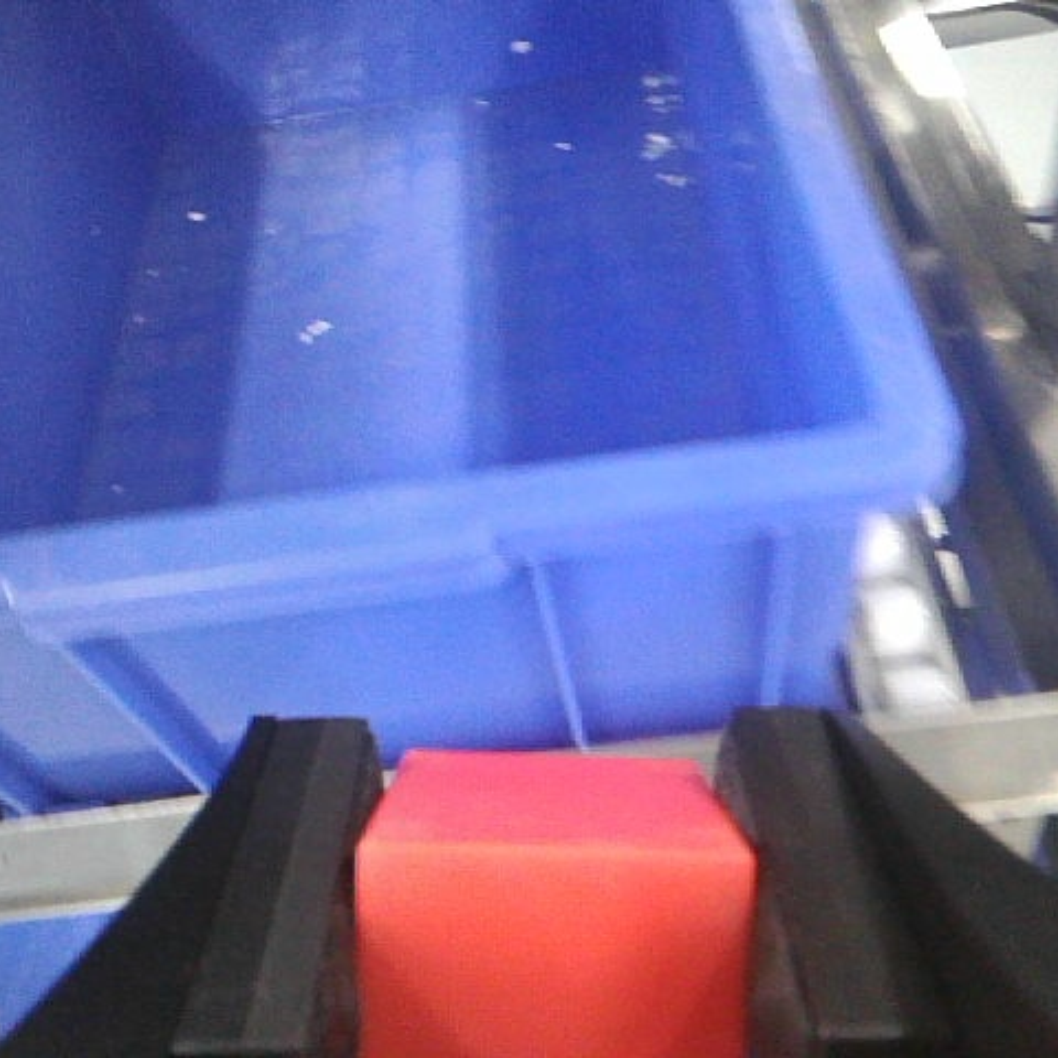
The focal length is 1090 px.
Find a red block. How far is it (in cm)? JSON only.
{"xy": [552, 904], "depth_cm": 8.7}
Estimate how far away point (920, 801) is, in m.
0.089
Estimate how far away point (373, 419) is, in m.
0.528
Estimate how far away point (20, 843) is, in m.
0.412
